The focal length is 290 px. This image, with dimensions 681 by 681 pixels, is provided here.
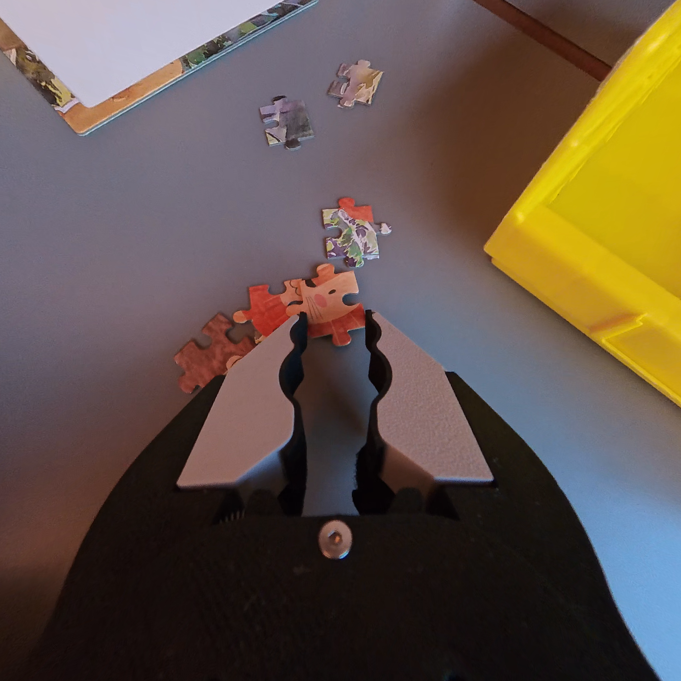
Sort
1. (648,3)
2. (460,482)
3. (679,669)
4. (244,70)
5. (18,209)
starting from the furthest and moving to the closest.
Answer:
(648,3) > (244,70) > (18,209) > (679,669) > (460,482)

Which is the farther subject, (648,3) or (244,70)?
(648,3)

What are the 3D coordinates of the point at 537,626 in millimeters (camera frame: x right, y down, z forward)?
(28, 41, 41)

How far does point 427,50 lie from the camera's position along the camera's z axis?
0.217 metres

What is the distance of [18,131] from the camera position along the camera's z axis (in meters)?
0.190

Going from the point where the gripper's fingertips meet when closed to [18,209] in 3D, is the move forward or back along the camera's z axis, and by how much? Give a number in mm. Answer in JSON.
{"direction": "forward", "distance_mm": 21}

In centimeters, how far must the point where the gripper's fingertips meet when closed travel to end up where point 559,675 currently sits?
13.3

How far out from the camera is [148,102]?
19.9cm

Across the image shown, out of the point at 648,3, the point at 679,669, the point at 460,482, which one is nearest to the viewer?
the point at 460,482

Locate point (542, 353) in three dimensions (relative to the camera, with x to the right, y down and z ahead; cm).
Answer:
(11.0, 0.7, 15.6)

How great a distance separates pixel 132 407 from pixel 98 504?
0.146 feet

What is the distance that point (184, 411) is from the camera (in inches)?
3.17

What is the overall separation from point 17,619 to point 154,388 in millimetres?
105

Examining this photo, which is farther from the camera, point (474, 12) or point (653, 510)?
point (474, 12)

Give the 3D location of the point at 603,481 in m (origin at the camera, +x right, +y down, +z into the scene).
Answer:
(0.128, 0.068, 0.139)

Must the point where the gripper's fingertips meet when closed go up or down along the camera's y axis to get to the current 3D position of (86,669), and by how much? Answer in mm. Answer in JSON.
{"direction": "down", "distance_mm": 57}

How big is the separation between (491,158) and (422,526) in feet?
0.742

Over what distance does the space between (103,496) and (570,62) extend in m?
0.417

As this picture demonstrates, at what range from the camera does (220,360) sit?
15.1 centimetres

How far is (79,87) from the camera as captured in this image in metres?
0.201

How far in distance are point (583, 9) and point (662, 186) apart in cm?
17.7

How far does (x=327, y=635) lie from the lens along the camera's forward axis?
0.132 ft

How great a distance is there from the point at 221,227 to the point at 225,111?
0.094 m

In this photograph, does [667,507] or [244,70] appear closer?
[667,507]

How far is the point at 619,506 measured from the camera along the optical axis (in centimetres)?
13.6

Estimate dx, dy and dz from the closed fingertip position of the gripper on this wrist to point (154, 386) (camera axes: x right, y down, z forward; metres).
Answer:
(-0.095, 0.037, -0.005)

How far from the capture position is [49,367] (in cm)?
14.9
